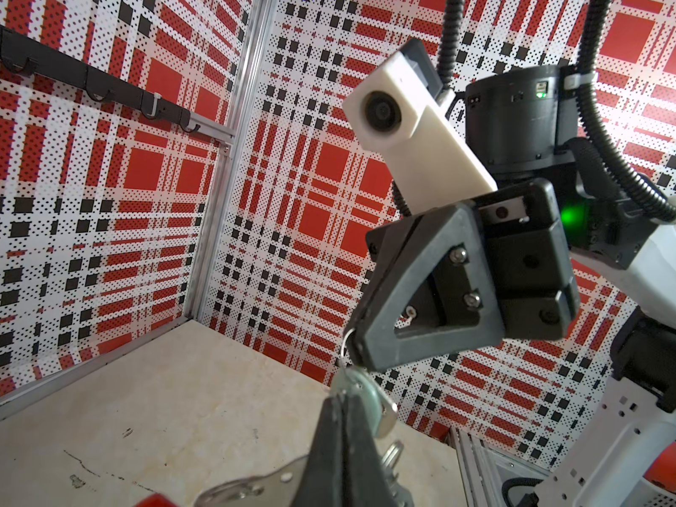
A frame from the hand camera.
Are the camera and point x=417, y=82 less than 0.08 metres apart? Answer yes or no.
No
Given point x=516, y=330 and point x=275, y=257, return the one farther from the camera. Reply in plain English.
Seen from the camera, of point x=516, y=330 and point x=275, y=257 the further one is point x=275, y=257.
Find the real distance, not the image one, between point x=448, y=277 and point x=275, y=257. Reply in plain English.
Measured point to point, point x=448, y=277 and point x=275, y=257 are 0.644 metres apart.
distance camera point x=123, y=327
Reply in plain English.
From the look of it, point x=123, y=327 is 0.631 metres from the camera.
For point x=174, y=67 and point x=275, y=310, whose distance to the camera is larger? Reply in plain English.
Out of point x=174, y=67 and point x=275, y=310, the one further from the camera is point x=275, y=310.
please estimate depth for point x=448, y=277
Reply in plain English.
Point x=448, y=277 has a depth from the camera of 0.139 metres.
